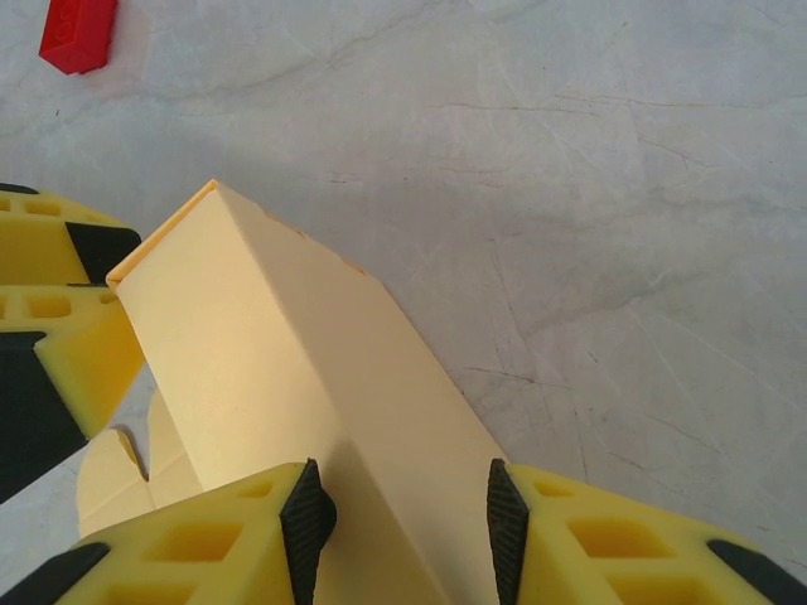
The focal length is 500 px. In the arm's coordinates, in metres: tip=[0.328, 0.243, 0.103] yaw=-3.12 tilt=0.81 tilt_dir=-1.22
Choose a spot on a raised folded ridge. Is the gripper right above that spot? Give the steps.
Raised folded ridge: pixel (290, 340)
Going straight down, the gripper lands at: (415, 488)
Offset right in the picture ≈ -0.024 m
Offset up in the picture ≈ 0.031 m
Picture right, in the arm's axes = (cos(yaw), sin(yaw)) = (cos(-3.12), sin(-3.12)) = (-1.000, -0.022)
Picture up, in the arm's axes = (-sin(yaw), cos(yaw)) = (0.022, -1.000)
Move = offset right × picture right + offset up × picture up = -0.024 × (-1.000, -0.022) + 0.031 × (0.022, -1.000) = (0.025, -0.030) m
Target = tip + move = (0.328, 0.243) + (0.025, -0.030) = (0.353, 0.213) m
Length of the move = √(0.025² + (-0.030)²) = 0.039 m
Lined up (within 0.02 m)? 0.039 ≥ 0.02, so no
